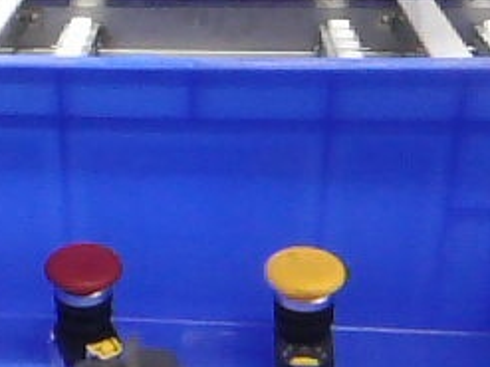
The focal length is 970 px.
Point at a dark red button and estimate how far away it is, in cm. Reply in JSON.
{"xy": [80, 268], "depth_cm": 48.3}
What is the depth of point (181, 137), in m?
0.514
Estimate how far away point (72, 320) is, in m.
0.486
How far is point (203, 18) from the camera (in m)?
1.172
